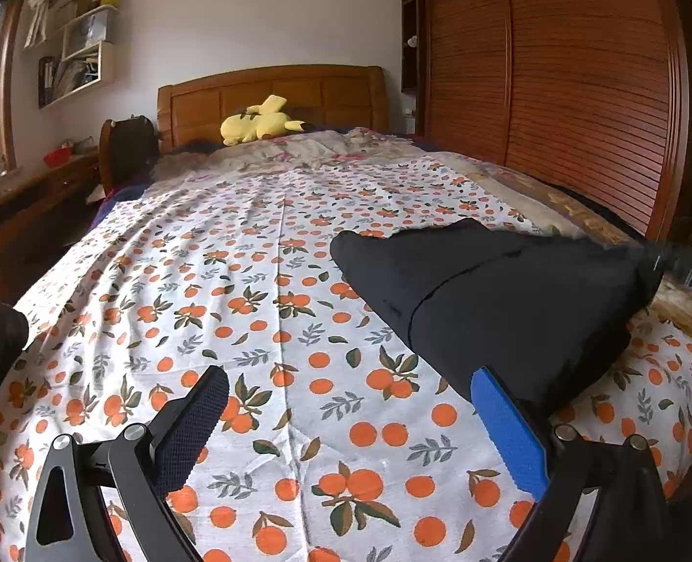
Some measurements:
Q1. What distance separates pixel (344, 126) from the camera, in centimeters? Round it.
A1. 174 centimeters

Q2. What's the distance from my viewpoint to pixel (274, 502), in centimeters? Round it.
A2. 16 centimeters

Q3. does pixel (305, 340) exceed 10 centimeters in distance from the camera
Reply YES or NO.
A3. YES

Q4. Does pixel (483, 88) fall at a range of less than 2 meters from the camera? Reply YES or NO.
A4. YES

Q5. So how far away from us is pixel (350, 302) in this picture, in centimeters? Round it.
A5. 37 centimeters

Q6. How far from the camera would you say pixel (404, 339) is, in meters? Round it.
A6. 0.27 meters

